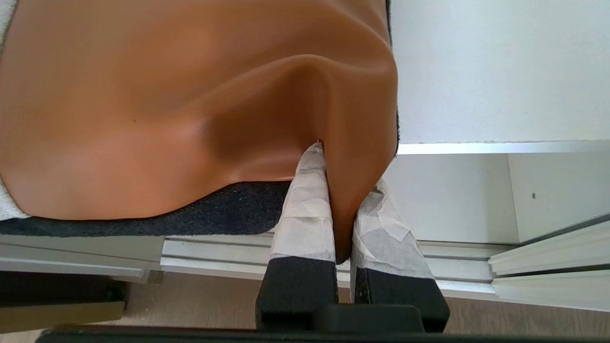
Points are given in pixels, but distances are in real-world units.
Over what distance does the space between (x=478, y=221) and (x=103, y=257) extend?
734 millimetres

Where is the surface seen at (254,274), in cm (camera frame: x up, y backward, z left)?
(-22.9, -69.5, 11.8)

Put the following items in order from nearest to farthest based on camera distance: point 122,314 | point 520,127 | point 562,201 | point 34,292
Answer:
point 520,127 → point 562,201 → point 34,292 → point 122,314

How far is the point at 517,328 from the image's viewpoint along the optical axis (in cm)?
60.9

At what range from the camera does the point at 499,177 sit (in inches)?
24.36

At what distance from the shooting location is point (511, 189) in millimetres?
608

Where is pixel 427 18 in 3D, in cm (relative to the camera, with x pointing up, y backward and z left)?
(12.2, -23.9, -9.6)

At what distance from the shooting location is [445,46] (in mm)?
230

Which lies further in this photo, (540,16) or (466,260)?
(466,260)

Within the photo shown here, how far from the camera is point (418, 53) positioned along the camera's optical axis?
0.766 feet

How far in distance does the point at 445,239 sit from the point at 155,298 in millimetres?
732

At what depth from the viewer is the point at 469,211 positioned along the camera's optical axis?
0.625m

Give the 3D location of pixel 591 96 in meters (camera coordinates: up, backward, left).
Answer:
(0.050, -0.199, -0.187)

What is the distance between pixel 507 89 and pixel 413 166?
0.476 m

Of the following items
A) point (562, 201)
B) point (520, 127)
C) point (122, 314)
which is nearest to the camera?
point (520, 127)

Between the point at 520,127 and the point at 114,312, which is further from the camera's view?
the point at 114,312

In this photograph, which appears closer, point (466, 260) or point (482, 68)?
point (482, 68)

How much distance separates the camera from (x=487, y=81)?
0.711 feet

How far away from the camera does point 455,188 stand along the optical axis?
2.108ft

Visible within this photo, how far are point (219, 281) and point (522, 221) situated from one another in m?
0.686

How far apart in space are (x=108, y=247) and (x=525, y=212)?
30.84 inches

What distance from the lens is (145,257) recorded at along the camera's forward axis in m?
0.670

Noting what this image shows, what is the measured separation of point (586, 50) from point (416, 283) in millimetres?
236
